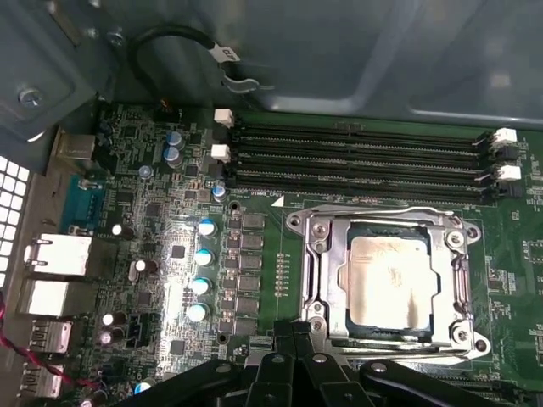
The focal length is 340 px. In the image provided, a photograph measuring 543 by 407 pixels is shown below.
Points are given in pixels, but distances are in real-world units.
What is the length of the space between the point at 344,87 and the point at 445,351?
0.457ft

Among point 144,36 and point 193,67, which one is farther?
point 193,67

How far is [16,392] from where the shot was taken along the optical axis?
0.140 meters

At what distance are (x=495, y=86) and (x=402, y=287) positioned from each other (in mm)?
106

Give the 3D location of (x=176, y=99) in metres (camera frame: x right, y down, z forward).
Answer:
(-0.052, -0.060, 0.186)

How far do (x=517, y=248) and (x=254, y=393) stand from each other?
162 mm

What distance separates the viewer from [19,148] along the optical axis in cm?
13.5

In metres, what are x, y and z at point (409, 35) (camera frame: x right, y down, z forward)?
(0.055, -0.068, 0.132)

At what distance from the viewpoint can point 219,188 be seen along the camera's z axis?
0.171 metres

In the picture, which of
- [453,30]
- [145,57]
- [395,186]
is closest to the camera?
[453,30]

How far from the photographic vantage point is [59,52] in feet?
0.385

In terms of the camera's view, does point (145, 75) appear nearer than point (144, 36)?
No

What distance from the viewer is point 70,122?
0.161 metres

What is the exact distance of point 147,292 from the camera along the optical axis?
0.166 metres

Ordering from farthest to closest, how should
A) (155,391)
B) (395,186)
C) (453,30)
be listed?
(395,186) → (453,30) → (155,391)

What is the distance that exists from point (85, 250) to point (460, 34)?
176 millimetres

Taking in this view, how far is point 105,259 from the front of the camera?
16.1 cm

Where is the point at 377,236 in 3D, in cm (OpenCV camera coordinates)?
(5.4, 1.5, 16.8)

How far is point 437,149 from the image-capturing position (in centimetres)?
18.6

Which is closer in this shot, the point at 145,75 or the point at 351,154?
the point at 145,75

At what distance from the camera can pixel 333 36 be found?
0.454 ft

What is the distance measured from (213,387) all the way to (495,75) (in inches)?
6.82
